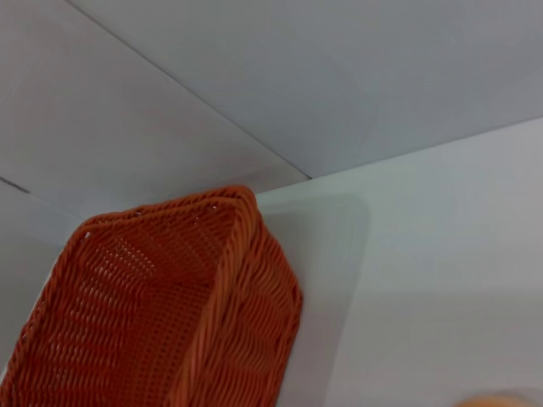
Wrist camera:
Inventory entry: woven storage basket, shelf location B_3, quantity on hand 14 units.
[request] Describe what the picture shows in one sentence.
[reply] An empty-looking reddish-orange woven basket stands on a white surface near pale grey walls, with part of a rounded, light orange object at the bottom edge.
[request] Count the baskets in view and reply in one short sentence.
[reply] There is one basket.
[request] If I'm looking through this camera, how far away is the orange basket located at (162, 306) in inches? No need to be exact. Return JSON.
[reply] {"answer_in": 20}
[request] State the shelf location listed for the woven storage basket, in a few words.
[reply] Shelf location B_3
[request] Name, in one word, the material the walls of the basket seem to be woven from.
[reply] Wicker
